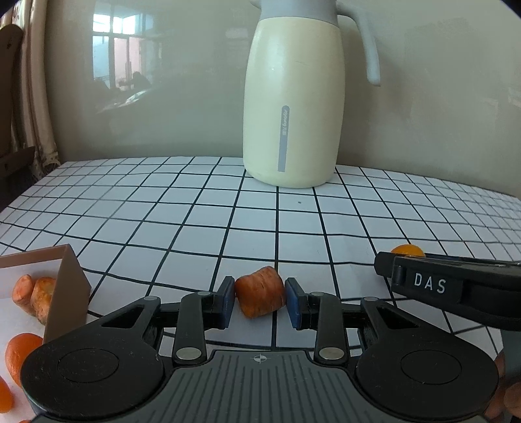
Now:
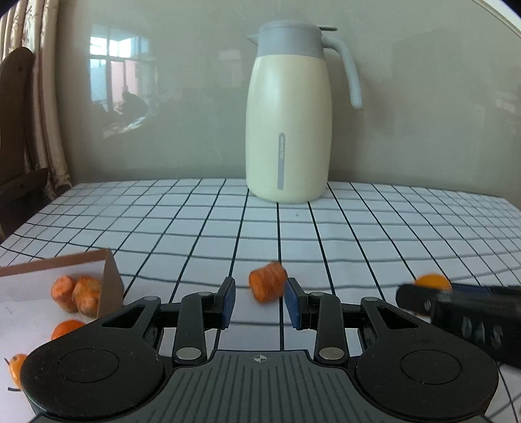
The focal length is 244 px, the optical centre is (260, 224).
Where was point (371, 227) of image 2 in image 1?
[384, 222]
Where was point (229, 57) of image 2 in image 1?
[230, 24]
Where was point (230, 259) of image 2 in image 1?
[216, 255]
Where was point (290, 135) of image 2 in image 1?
[295, 109]
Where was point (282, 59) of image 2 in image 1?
[288, 21]
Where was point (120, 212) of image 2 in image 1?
[101, 194]
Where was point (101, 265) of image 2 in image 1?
[57, 265]
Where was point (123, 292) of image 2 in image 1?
[90, 294]
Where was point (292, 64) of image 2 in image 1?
[301, 28]
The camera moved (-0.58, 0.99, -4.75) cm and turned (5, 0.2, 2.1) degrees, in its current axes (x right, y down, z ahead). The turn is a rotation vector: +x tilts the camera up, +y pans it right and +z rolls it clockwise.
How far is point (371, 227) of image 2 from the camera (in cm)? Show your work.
In image 1: (384, 222)
Lens distortion: too large to triangulate
Estimated depth ≈ 29.9 cm
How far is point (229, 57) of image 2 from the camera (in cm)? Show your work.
In image 1: (230, 24)
Lens distortion: too large to triangulate
Estimated depth ≈ 37.1 cm
